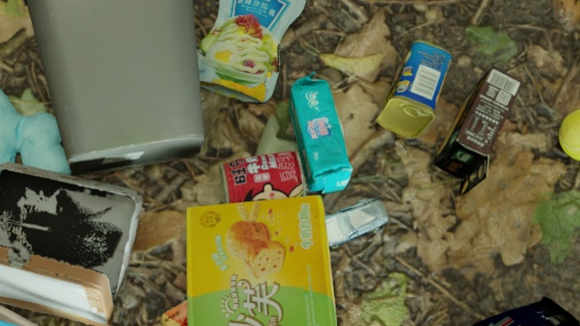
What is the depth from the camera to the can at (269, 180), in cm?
107.8
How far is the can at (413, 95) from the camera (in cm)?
110.0
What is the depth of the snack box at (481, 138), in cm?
108.6
